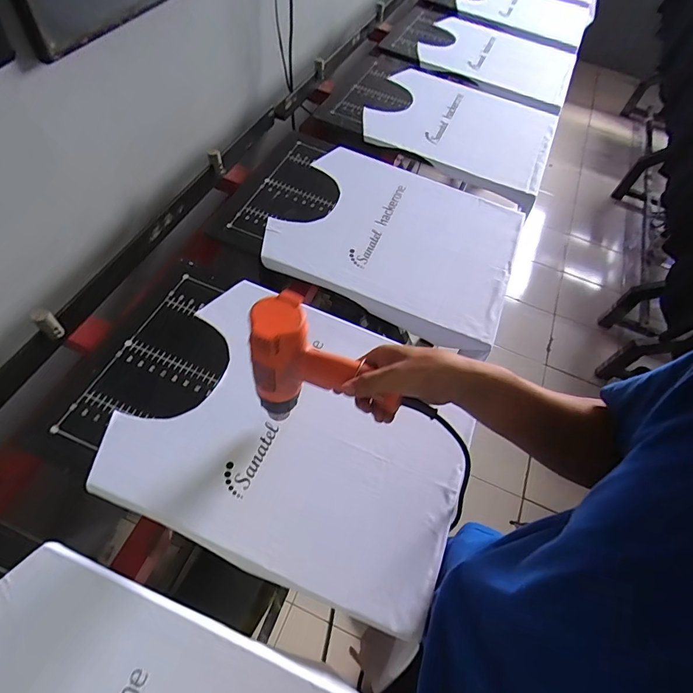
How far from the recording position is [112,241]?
76.5 cm

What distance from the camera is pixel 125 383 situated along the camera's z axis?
636 mm

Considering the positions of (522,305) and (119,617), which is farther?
(522,305)

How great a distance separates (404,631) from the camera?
50.5cm

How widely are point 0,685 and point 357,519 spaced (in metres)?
0.426

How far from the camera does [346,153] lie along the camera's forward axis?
1036 millimetres

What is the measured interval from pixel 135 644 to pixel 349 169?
97.1 centimetres

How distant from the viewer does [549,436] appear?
0.448 meters

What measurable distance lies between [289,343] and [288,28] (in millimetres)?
1030

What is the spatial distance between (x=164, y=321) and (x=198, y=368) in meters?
0.128

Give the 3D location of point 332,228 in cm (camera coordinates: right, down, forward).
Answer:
(-2.9, -24.7, 86.6)

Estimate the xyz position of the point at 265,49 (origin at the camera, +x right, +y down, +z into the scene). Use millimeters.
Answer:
(-204, -751, 1049)

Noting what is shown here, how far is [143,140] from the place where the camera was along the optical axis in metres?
0.913

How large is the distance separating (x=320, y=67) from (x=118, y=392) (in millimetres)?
1071

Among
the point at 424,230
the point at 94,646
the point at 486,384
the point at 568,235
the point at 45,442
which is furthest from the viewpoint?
the point at 568,235

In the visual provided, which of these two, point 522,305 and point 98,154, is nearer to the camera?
point 98,154

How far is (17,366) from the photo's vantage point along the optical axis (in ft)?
2.002

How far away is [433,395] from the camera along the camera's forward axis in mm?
437

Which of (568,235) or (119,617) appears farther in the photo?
(568,235)

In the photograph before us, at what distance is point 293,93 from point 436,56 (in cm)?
57.4

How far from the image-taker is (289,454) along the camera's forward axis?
23.93 inches

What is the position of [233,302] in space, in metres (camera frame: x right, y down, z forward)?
(-0.202, -0.078, 0.737)

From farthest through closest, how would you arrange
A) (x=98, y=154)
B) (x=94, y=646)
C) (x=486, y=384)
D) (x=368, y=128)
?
(x=368, y=128), (x=98, y=154), (x=94, y=646), (x=486, y=384)
